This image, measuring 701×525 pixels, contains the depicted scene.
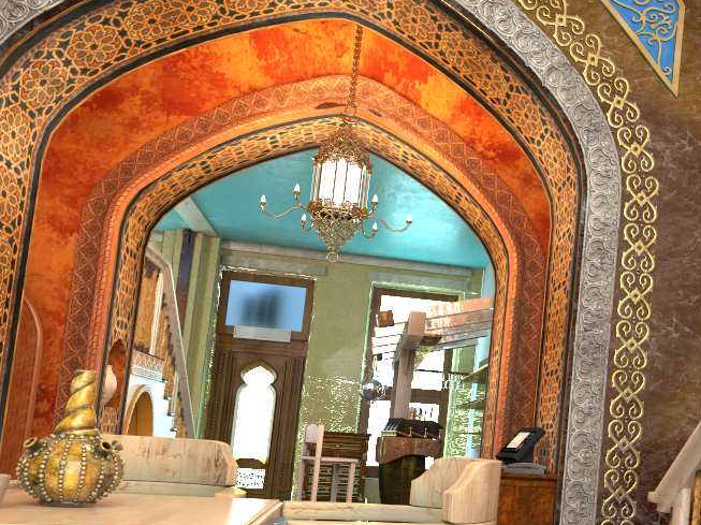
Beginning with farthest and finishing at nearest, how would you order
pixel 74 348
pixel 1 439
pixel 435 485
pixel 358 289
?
1. pixel 358 289
2. pixel 74 348
3. pixel 1 439
4. pixel 435 485

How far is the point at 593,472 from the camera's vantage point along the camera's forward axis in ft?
19.0

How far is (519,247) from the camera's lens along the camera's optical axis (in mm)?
9349

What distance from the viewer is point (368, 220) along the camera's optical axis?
14.5 meters

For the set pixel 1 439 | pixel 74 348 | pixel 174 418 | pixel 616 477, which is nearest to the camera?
pixel 616 477

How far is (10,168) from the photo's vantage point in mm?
6867

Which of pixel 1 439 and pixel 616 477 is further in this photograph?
pixel 1 439

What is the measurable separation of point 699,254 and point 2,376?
15.5 ft

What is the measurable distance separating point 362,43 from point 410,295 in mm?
8393

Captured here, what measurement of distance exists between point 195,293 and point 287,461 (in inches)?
127

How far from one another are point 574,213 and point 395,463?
4943mm

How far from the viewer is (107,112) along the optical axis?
965 cm

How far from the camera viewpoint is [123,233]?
9.69 m

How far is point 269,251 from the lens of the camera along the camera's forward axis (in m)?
17.3

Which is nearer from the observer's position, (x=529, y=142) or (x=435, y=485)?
(x=435, y=485)

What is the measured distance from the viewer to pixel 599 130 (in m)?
6.21

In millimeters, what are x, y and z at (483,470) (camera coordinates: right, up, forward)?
(339, -550, 2425)

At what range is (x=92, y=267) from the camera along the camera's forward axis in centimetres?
938

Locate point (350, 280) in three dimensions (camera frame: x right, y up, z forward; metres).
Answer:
(-0.01, -0.33, 17.25)

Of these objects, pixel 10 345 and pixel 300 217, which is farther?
pixel 300 217

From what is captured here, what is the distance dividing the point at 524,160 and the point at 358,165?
2.03 metres

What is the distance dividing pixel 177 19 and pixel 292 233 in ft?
29.8

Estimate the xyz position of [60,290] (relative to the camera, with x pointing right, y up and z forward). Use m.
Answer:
(-2.45, -0.29, 9.38)
